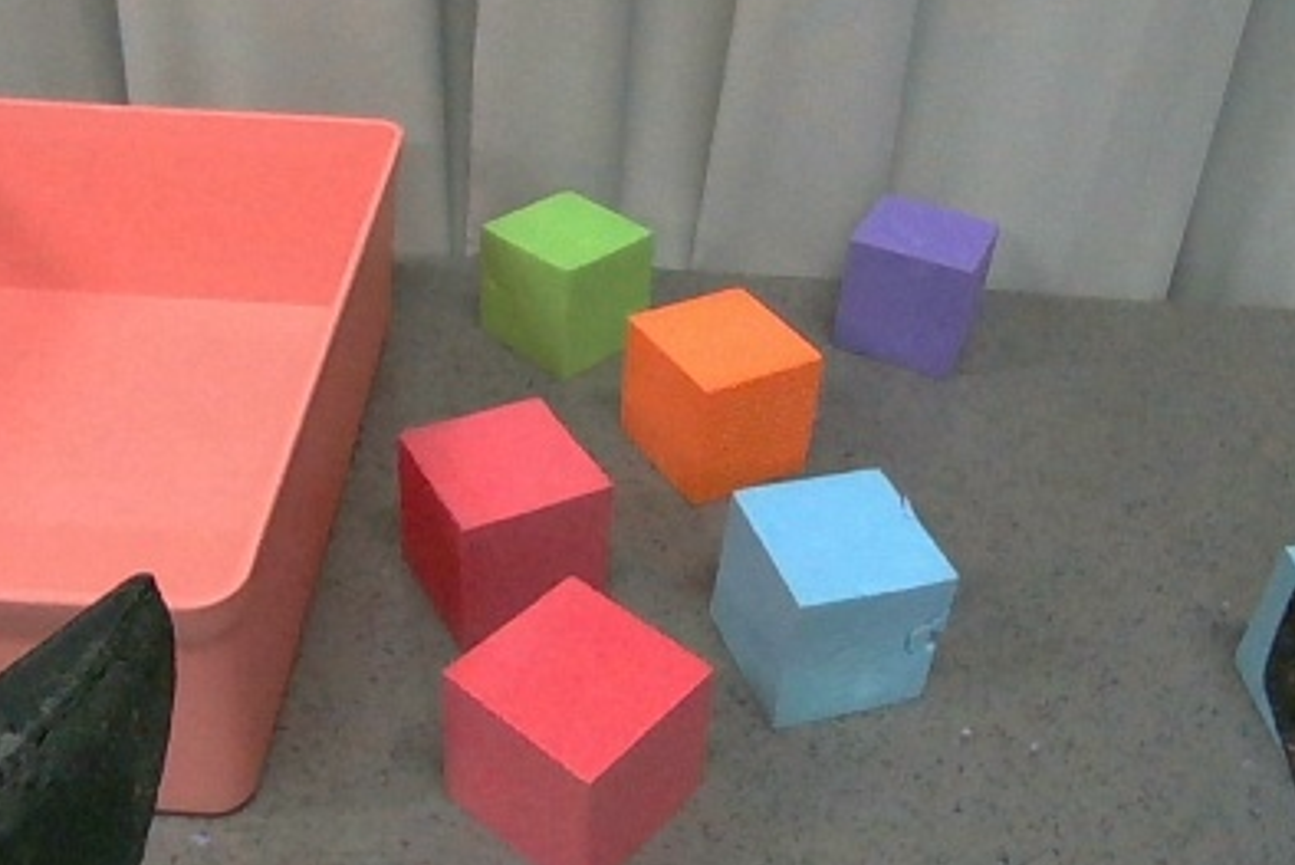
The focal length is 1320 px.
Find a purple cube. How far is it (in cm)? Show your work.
Position in the image: (915, 254)
Opposite edges: (891, 360), (933, 205)
Span in the image = √((933 - 891)² + (360 - 205)²) = 161 px
True span ≈ 8.1 cm
Depth = focal length · true span / span in the image = 1320 · 8.1 / 161 = 66.4 cm
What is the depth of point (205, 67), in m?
0.690
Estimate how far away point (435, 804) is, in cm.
42.2
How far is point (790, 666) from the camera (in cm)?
43.9
